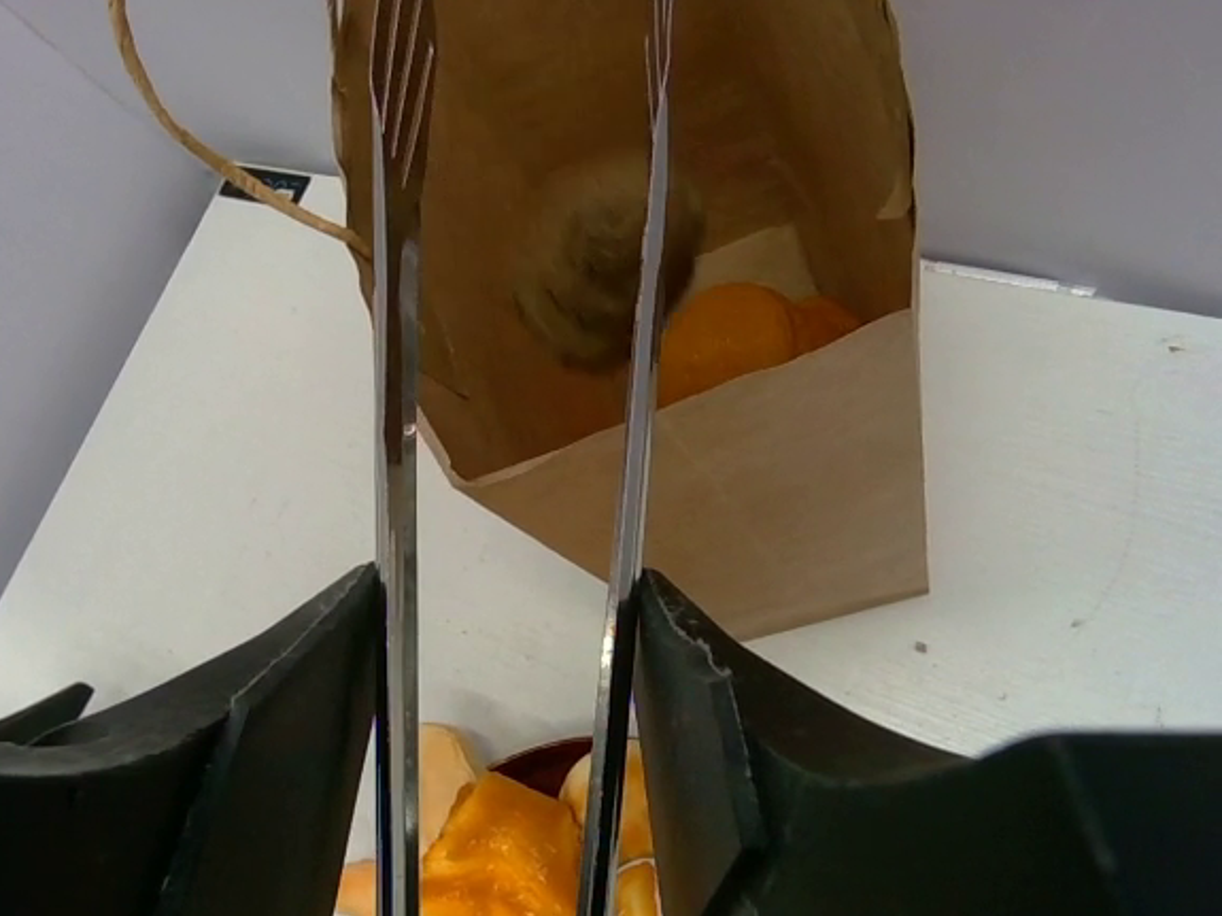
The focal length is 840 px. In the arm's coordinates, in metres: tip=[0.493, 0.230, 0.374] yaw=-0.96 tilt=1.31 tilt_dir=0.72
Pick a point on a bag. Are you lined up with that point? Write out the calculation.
Bag: pixel (785, 523)
Where the gripper would land if lowered vertically: (785, 764)
Gap right in the image ≈ 0.034 m
Gap up in the image ≈ 0.064 m
Image right, in the arm's axes = (cos(yaw), sin(yaw)) = (cos(-0.96), sin(-0.96)) = (0.574, -0.819)
Image up, in the arm's axes = (-sin(yaw), cos(yaw)) = (0.819, 0.574)
Move = gap right × image right + gap up × image up = 0.034 × (0.574, -0.819) + 0.064 × (0.819, 0.574) = (0.072, 0.009) m
Target = tip + move = (0.493, 0.230) + (0.072, 0.009) = (0.565, 0.239) m
Distance to move = √(0.072² + 0.009²) = 0.073 m
Lined up (within 0.02 m)? 0.073 ≥ 0.02, so no
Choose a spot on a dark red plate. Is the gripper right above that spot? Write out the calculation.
Dark red plate: pixel (545, 768)
Where the gripper would land if lowered vertically: (785, 764)
Gap right in the image ≈ -0.131 m
Gap up in the image ≈ 0.000 m
Image right, in the arm's axes = (cos(yaw), sin(yaw)) = (cos(-0.96), sin(-0.96)) = (0.574, -0.819)
Image up, in the arm's axes = (-sin(yaw), cos(yaw)) = (0.819, 0.574)
Move = gap right × image right + gap up × image up = -0.131 × (0.574, -0.819) + 0.000 × (0.819, 0.574) = (-0.075, 0.107) m
Target = tip + move = (0.493, 0.230) + (-0.075, 0.107) = (0.418, 0.337) m
Distance to move = √((-0.075)² + 0.107²) = 0.131 m
Lined up (within 0.02 m)? 0.131 ≥ 0.02, so no
